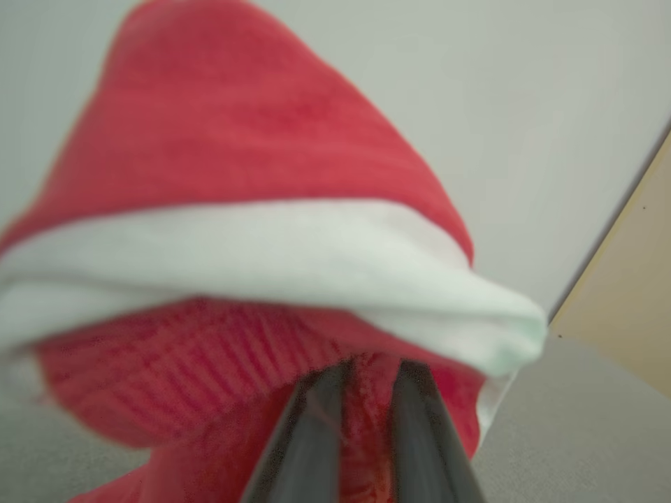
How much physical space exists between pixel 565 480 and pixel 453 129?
1.540 ft

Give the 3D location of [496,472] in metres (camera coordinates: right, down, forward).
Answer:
(0.131, 0.181, 0.250)

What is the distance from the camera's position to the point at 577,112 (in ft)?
1.80

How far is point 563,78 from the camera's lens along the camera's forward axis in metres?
0.52

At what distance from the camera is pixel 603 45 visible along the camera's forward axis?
50.9cm

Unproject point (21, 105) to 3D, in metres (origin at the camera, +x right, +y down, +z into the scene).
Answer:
(-0.283, -0.131, 0.331)

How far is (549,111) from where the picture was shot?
54.3cm

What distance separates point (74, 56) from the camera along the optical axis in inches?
13.03

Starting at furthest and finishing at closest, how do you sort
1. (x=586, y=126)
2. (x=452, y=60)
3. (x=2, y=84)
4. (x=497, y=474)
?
(x=586, y=126) → (x=452, y=60) → (x=2, y=84) → (x=497, y=474)

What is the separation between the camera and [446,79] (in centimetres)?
48.1

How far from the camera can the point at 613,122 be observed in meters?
0.57

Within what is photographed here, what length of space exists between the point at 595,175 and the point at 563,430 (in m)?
0.53

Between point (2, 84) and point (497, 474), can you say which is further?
point (2, 84)

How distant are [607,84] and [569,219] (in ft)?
0.81

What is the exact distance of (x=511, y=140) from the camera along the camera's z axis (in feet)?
1.82

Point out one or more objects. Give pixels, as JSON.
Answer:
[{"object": "red garment", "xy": [262, 161]}]

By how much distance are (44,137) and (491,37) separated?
0.55m

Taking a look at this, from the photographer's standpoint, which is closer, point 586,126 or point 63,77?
point 63,77
